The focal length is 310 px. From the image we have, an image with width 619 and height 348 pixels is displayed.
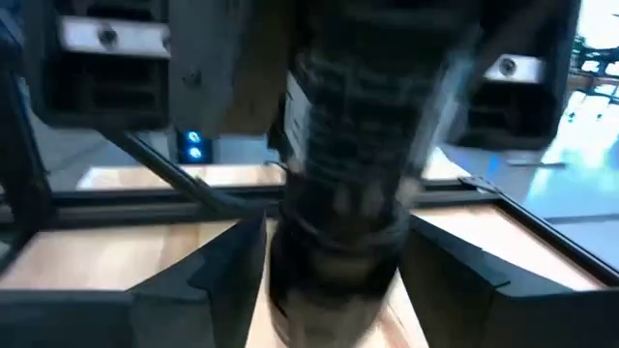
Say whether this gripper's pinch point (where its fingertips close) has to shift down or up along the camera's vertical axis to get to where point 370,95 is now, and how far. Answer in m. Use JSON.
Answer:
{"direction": "up", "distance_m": 0.034}

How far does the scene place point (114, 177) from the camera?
20.53 inches

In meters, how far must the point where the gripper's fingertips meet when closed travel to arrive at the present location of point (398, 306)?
0.288

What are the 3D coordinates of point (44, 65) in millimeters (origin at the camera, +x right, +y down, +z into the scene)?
(-88, -36, 104)

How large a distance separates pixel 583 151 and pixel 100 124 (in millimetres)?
4255

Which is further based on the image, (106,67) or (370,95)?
(106,67)

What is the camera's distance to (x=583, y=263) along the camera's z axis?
0.432 metres

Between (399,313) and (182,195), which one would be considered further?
(182,195)

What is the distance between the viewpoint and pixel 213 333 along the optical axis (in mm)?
61

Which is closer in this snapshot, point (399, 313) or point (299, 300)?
point (299, 300)

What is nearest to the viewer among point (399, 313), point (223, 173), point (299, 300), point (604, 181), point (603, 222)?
point (299, 300)

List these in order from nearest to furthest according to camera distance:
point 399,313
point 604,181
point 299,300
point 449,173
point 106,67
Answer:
point 299,300 < point 106,67 < point 399,313 < point 449,173 < point 604,181

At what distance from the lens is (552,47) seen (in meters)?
0.122

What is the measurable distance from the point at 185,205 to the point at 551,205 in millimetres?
2705

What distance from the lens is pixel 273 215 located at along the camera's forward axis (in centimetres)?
44.6

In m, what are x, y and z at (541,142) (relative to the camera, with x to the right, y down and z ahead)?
(0.094, -0.013, 0.126)

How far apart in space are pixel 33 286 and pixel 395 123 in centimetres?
42.6

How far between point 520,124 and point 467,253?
86 millimetres

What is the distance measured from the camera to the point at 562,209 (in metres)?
2.246

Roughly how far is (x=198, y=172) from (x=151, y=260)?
0.195 metres

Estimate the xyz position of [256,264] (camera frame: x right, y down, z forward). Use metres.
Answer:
(-0.015, 0.026, 0.091)

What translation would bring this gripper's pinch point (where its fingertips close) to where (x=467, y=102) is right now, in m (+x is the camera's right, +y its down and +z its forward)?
(0.058, -0.050, 0.027)

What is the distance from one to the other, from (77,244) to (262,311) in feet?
0.835

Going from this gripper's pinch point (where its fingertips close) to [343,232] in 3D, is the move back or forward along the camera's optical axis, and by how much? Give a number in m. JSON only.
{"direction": "back", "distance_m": 0.036}

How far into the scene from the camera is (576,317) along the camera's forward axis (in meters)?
0.044

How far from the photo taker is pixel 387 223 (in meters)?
0.075

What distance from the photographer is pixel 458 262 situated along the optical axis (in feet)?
0.229
